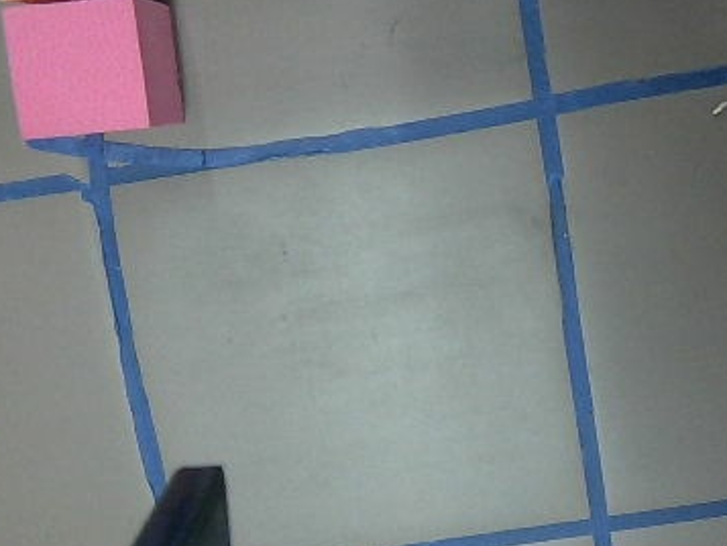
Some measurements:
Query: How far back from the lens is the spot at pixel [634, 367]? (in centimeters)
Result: 51.0 centimeters
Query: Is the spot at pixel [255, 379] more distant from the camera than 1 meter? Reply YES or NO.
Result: NO
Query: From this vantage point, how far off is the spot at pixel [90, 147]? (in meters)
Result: 0.511 meters
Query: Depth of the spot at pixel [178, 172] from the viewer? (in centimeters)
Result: 50.9 centimeters
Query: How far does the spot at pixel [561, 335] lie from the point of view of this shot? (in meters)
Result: 0.510 meters
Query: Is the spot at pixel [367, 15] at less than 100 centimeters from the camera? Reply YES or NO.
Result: YES
